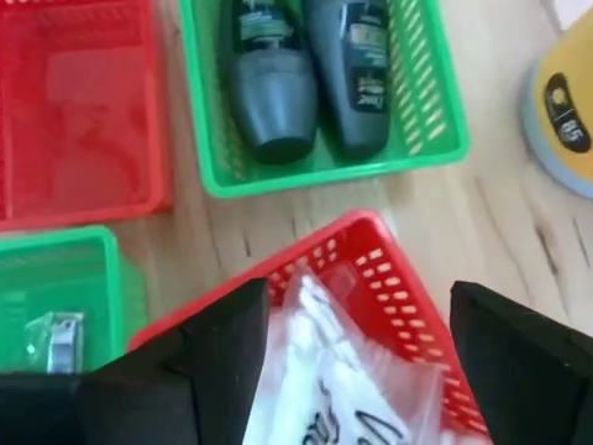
[request] Which one is farther, camera-wise: the spot at pixel <21, 52> or the spot at pixel <536, 343>?
[reply] the spot at pixel <21, 52>
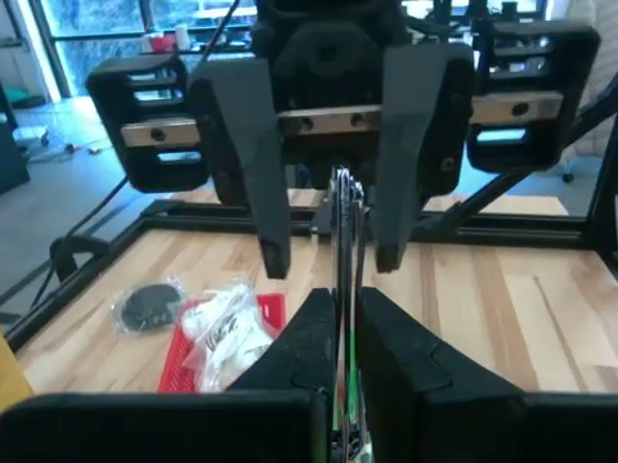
[request] Which one is farther, camera-wise: the spot at pixel <452, 261> or the spot at pixel <250, 291>?
[reply] the spot at pixel <452, 261>
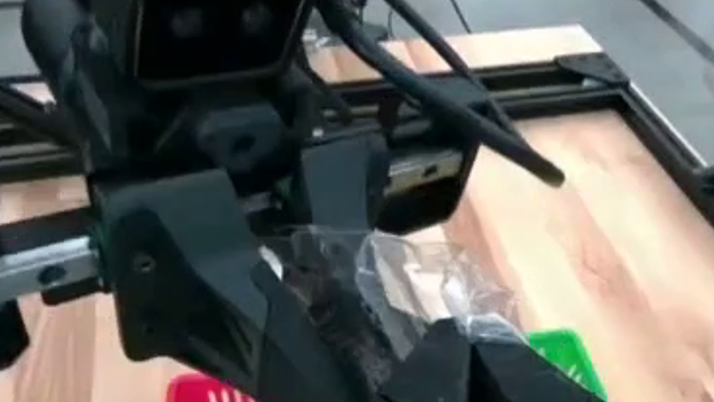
[request] Which one is farther, camera-wise: the spot at pixel <617, 70> or the spot at pixel <709, 41>?
[reply] the spot at pixel <709, 41>
